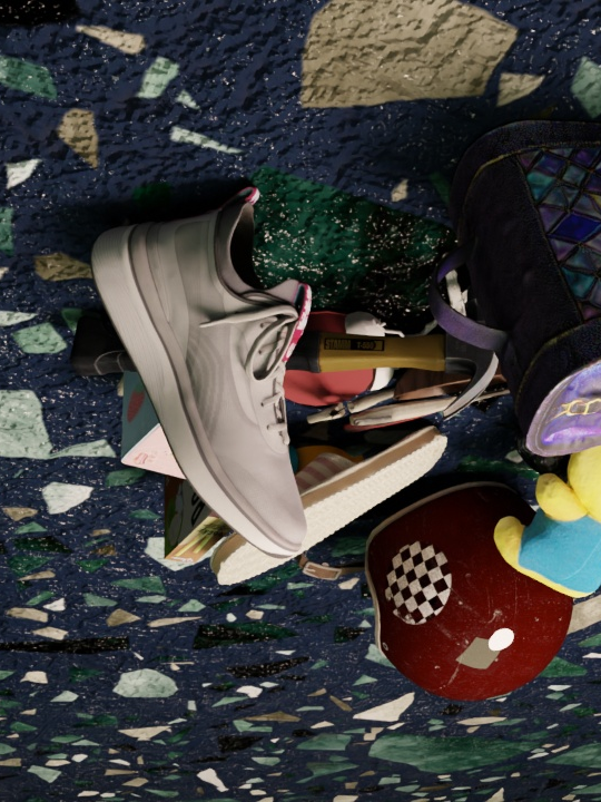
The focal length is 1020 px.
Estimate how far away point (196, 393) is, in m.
0.673
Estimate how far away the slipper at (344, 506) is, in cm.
98.7
